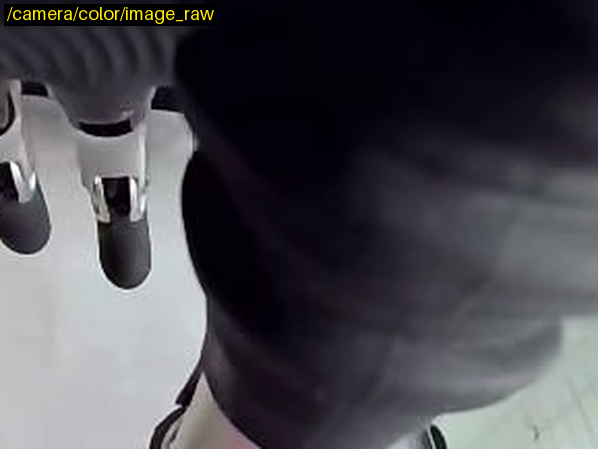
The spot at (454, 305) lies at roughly 74 mm from the camera.
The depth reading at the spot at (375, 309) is 72 mm.
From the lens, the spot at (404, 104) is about 61 mm away.
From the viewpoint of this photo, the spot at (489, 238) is 69 mm away.
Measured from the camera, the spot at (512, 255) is 70 mm away.
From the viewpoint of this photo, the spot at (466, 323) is 76 mm away.
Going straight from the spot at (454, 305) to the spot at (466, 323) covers 4 mm.
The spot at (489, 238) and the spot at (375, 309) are 14 mm apart.
